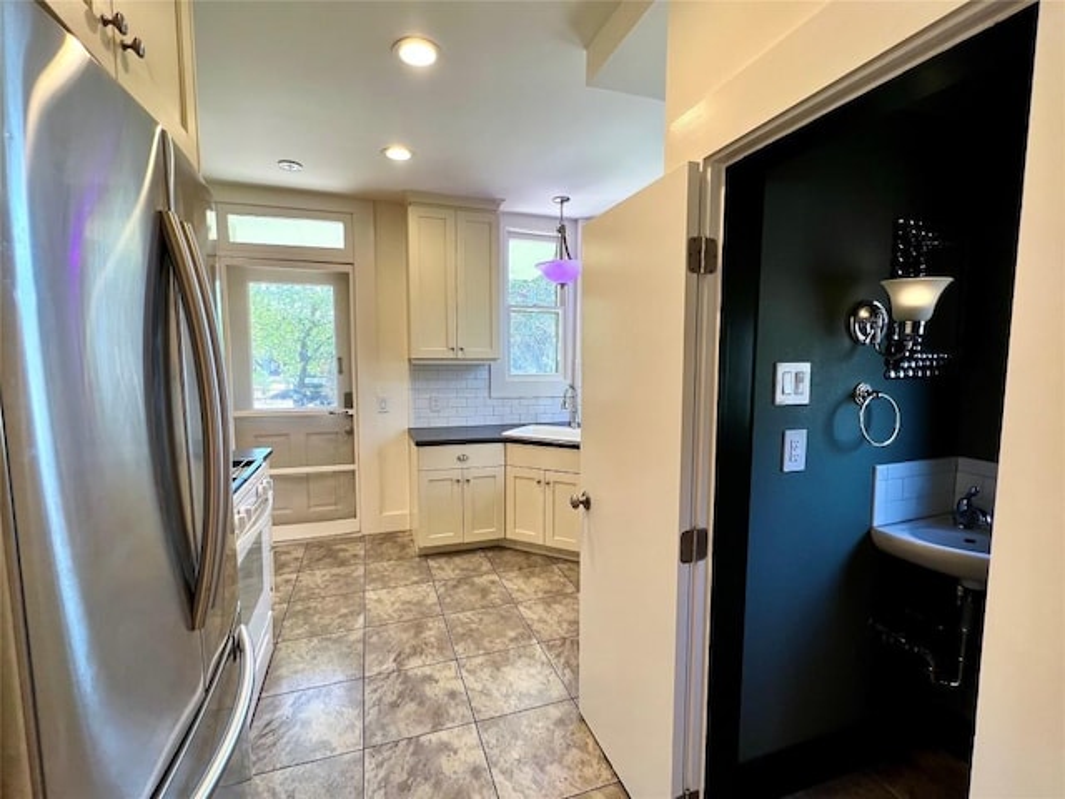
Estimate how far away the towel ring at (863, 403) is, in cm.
161.7
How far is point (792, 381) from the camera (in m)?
1.484
